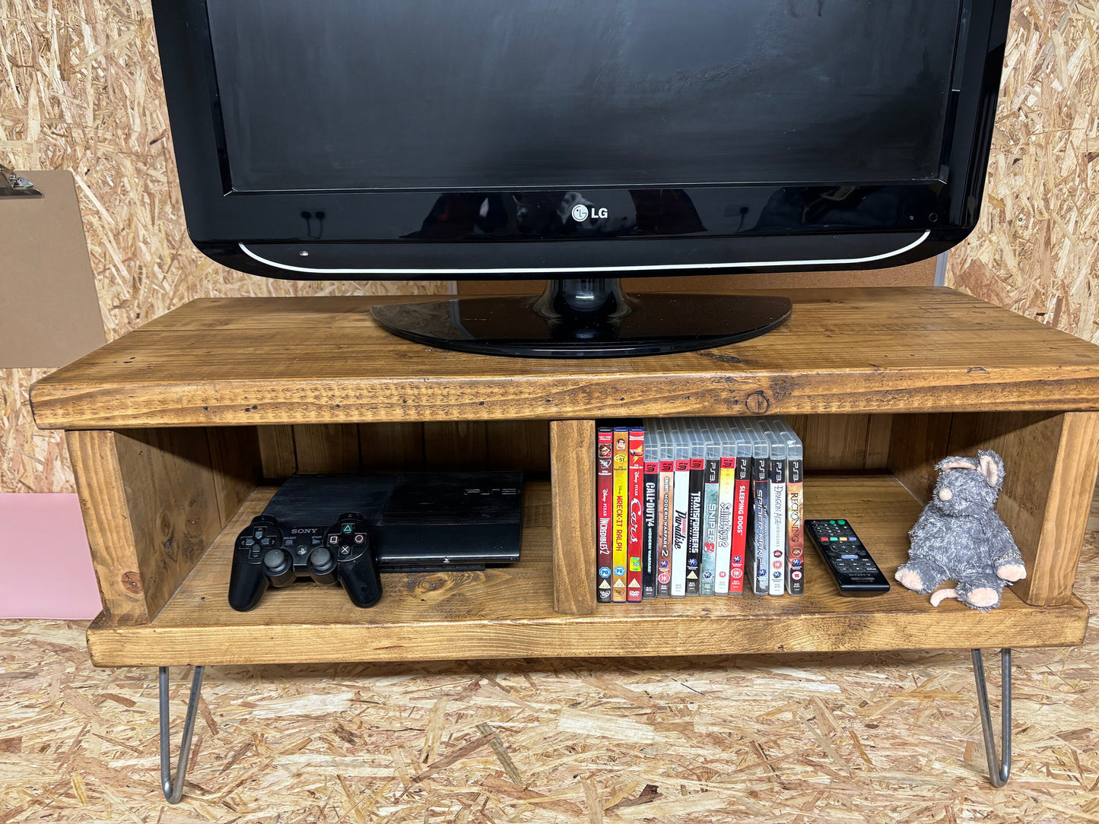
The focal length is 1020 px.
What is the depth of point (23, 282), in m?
1.502
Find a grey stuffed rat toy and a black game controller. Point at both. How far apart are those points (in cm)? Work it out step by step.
Grey stuffed rat toy: pixel (964, 537), depth ≈ 107.8 cm
Black game controller: pixel (303, 560), depth ≈ 109.1 cm
Gap across the image ≈ 70.5 cm
Depth gap = 109.1 - 107.8 = 1.3 cm
Total distance = sqrt(gap across the image^2 + depth gap^2) = sqrt(70.5^2 + 1.3^2) = 70.5 cm
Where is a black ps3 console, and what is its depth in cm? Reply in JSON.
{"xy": [376, 530], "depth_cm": 115.7}
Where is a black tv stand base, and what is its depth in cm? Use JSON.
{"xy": [586, 321], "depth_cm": 111.7}
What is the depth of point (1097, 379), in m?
0.971
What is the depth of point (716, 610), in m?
1.068
